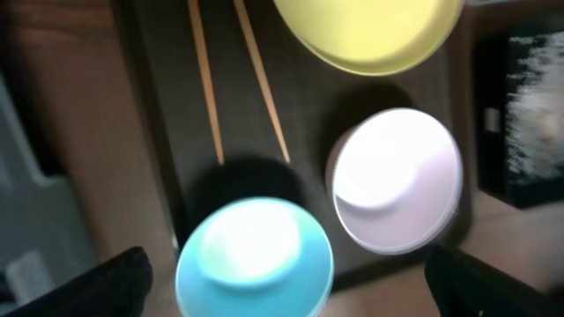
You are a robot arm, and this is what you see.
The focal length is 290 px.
How far from the camera would you say point column 247, row 30 is?
A. 35.0 centimetres B. 23.3 centimetres C. 15.6 centimetres D. 52.5 centimetres
Answer: B
What is the true 3D distance from point column 462, row 283 to point column 307, row 37?
A. 35.2 centimetres B. 21.8 centimetres
Answer: B
How far from the camera would you say point column 307, row 37 is?
A. 24.3 centimetres B. 14.5 centimetres C. 8.6 centimetres
Answer: A
Please compare point column 262, row 139 and point column 462, row 283 and say which is nearer to the camera.
A. point column 462, row 283 B. point column 262, row 139
Answer: A
i need the depth for point column 524, row 176
A. 4.4 centimetres B. 16.8 centimetres C. 32.9 centimetres D. 8.6 centimetres
Answer: C
